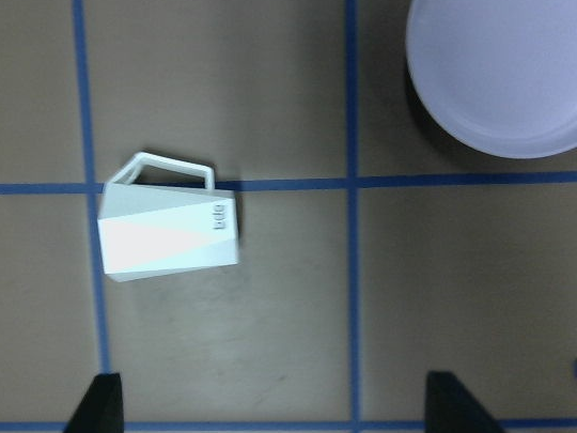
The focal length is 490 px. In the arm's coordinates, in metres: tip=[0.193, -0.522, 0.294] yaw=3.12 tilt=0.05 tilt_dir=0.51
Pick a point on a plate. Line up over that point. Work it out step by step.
Plate: pixel (493, 24)
Going straight down, the gripper lands at: (266, 219)
Offset right in the picture ≈ 0.193 m
Offset up in the picture ≈ 0.169 m
Picture right, in the arm's axes = (cos(yaw), sin(yaw)) = (cos(3.12), sin(3.12)) = (-1.000, 0.022)
Picture up, in the arm's axes = (-sin(yaw), cos(yaw)) = (-0.022, -1.000)
Move = offset right * picture right + offset up * picture up = 0.193 * (-1.000, 0.022) + 0.169 * (-0.022, -1.000) = (-0.197, -0.165) m
New position = tip + move = (0.193, -0.522) + (-0.197, -0.165) = (-0.004, -0.687) m
Distance to move = sqrt((-0.197)^2 + (-0.165)^2) = 0.257 m
Lined up before the move (within 0.02 m)? 0.257 >= 0.02, so no
